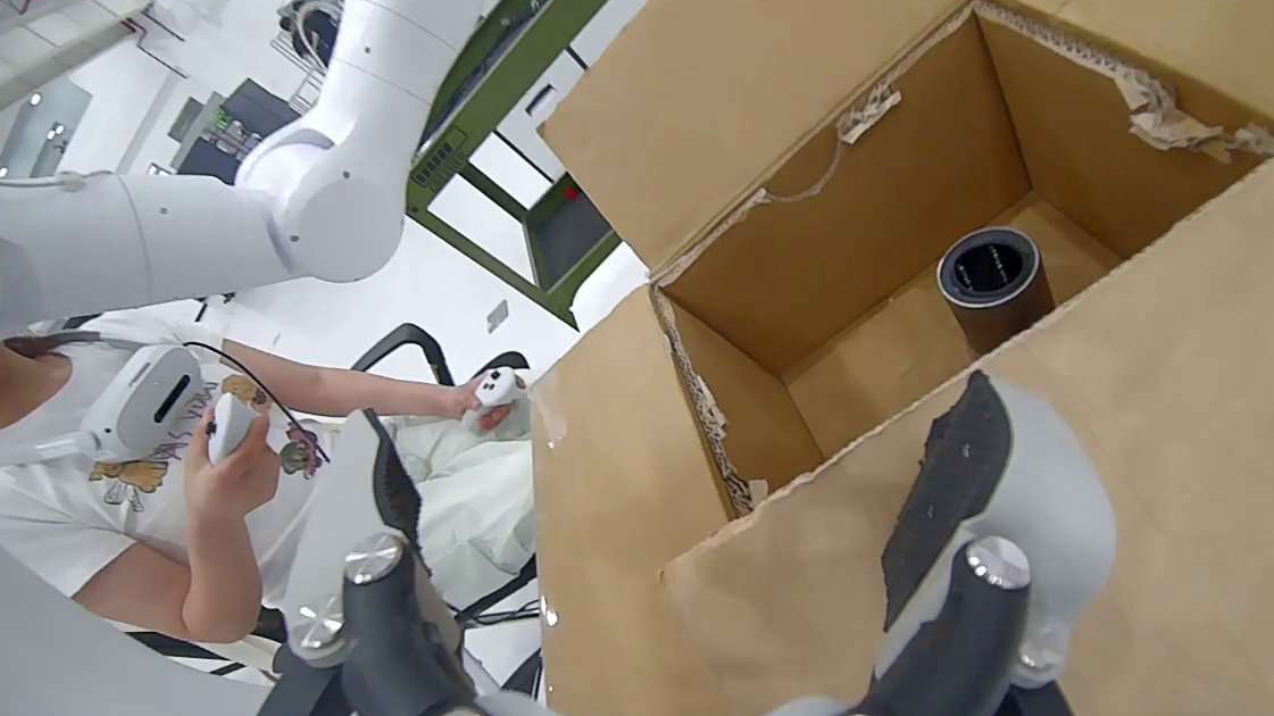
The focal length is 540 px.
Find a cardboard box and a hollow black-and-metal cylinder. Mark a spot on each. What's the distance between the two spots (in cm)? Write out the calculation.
Cardboard box: at (814, 108), depth ~ 29.2 cm
Hollow black-and-metal cylinder: at (980, 258), depth ~ 30.3 cm
Difference across the image ~ 12.6 cm
Depth difference = 30.3 - 29.2 = 1.1 cm
Total distance = sqrt(difference across the image**2 + depth difference**2) = sqrt(12.6**2 + 1.1**2) = 12.6 cm
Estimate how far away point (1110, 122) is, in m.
0.220
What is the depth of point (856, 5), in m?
0.275
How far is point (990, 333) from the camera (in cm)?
30.6
